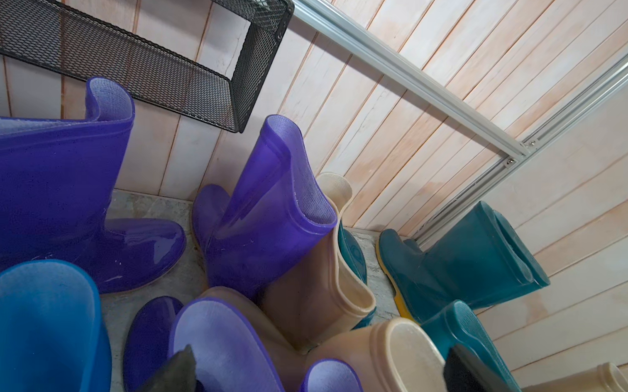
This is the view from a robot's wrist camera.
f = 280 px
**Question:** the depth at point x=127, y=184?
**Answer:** roughly 19.2 in

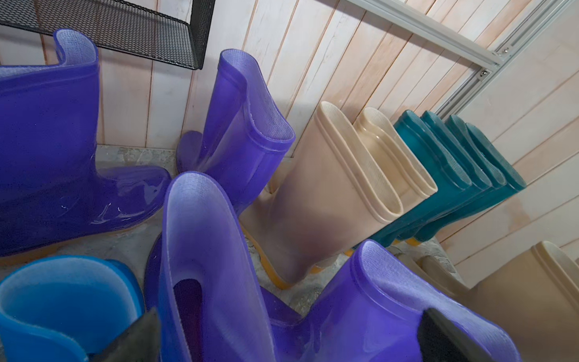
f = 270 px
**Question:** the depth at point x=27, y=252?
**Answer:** roughly 13.1 in

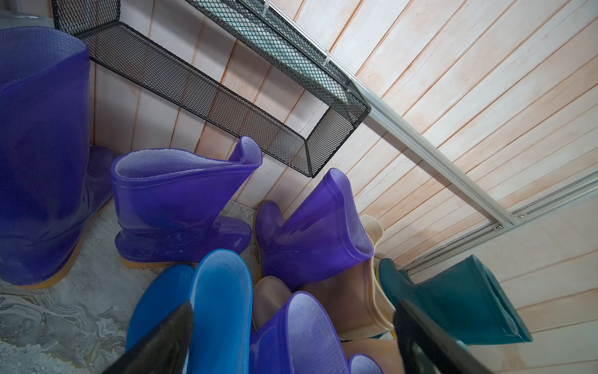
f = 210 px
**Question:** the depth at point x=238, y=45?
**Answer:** roughly 13.7 in

